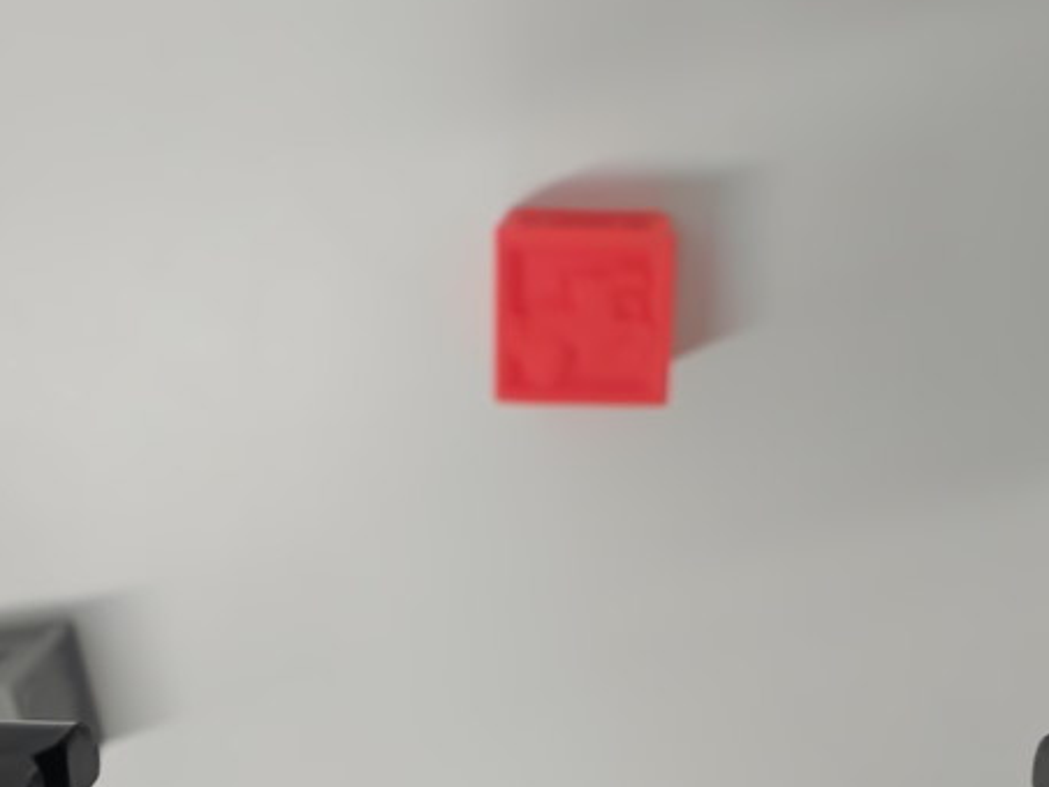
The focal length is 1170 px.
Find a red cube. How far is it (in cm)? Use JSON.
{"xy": [584, 318], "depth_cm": 35.7}
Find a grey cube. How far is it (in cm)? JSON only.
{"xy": [3, 667], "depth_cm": 40.4}
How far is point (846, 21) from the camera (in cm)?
38.0
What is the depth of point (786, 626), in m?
0.439
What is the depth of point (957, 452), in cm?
42.0
